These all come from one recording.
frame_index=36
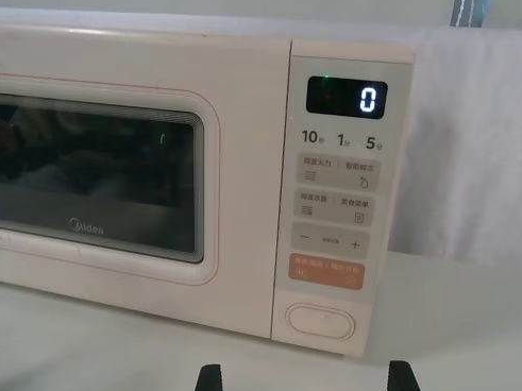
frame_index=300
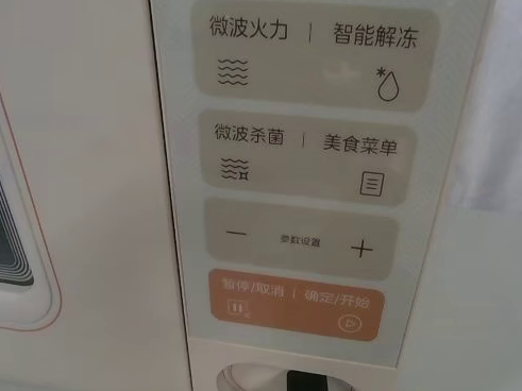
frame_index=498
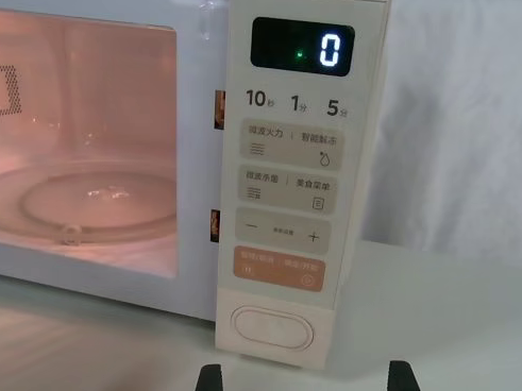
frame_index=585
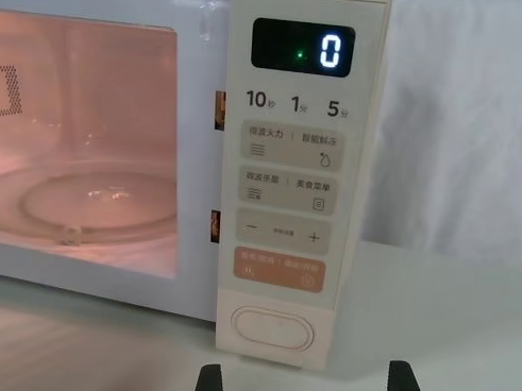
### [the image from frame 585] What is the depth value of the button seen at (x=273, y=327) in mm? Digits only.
285

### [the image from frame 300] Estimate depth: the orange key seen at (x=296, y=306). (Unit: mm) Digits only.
142

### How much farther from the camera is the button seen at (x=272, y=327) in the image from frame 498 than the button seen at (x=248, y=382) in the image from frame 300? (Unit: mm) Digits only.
118

